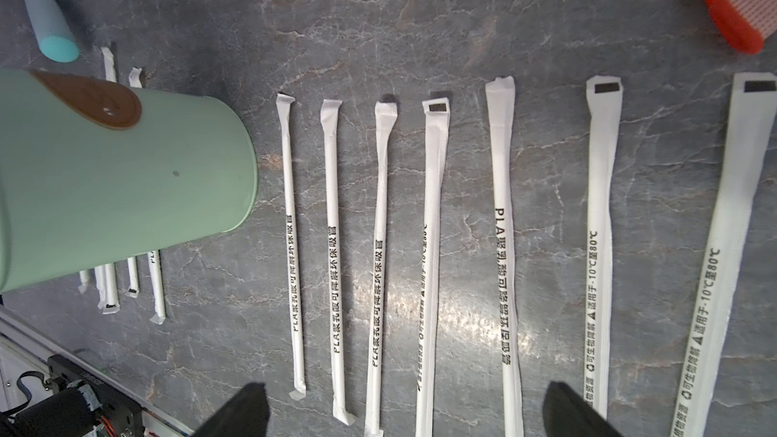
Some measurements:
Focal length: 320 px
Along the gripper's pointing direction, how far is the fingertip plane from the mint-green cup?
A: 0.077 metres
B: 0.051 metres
A
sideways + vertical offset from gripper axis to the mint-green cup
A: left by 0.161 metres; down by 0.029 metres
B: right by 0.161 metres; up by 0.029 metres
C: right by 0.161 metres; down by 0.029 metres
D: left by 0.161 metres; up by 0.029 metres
D
